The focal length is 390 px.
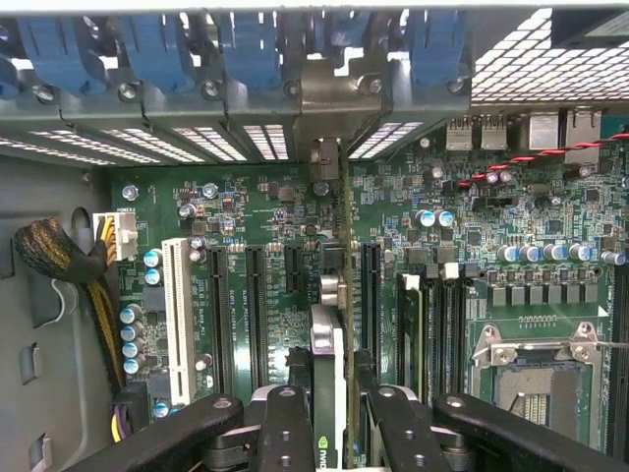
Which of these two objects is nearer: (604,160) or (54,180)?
(54,180)

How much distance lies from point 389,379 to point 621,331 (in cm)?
13.5

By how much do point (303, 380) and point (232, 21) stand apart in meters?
0.10

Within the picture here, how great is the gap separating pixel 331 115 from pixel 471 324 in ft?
0.53

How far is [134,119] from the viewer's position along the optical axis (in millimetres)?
99

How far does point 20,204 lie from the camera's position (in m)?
0.15

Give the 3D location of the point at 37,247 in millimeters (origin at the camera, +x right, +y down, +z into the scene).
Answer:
(-98, 2, 137)

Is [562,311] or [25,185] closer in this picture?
[25,185]

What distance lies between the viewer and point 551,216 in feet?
0.70

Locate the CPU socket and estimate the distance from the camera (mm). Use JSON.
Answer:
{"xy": [541, 379], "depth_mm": 218}

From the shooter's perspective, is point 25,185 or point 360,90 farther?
point 25,185

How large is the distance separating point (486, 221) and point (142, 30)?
18.9cm

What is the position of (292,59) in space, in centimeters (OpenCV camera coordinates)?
(-0.5, -4.5, 9.5)

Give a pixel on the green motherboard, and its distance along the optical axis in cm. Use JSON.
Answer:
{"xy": [266, 226], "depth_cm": 20.7}

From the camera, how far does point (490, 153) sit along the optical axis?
205 mm

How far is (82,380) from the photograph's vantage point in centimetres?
18.4

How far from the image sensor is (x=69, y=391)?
0.571ft

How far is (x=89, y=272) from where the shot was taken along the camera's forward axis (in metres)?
0.15

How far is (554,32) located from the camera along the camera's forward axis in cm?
8.0

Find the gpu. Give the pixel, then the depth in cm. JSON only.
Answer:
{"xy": [329, 367], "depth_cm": 12.9}
